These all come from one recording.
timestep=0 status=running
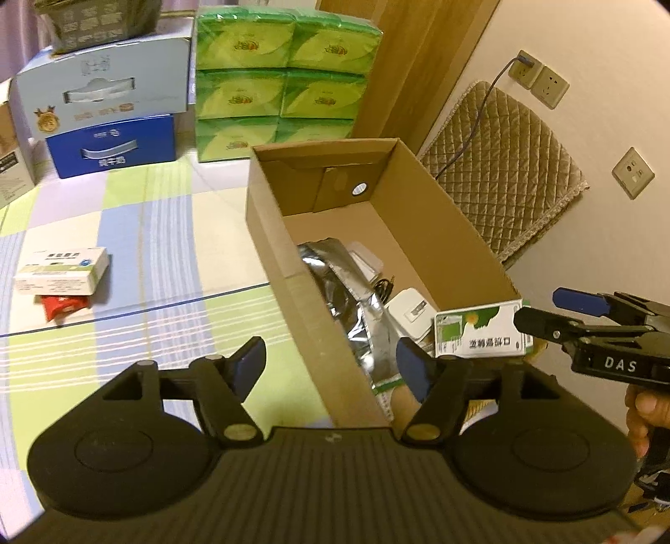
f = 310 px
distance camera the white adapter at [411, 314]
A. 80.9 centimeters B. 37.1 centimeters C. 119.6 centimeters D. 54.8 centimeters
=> B
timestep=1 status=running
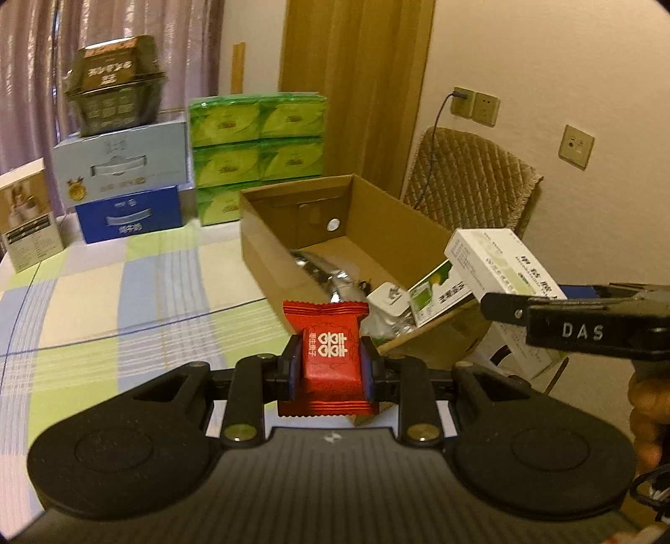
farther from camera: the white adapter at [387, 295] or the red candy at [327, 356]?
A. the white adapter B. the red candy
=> A
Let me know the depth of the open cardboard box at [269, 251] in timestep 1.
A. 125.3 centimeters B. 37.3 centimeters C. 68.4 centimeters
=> B
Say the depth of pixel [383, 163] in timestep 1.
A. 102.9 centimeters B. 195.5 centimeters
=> A
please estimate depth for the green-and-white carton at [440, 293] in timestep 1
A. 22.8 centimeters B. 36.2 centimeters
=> B
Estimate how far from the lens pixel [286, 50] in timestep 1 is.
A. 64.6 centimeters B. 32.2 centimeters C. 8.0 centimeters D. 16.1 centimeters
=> A
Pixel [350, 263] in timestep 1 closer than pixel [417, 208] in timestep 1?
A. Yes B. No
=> A
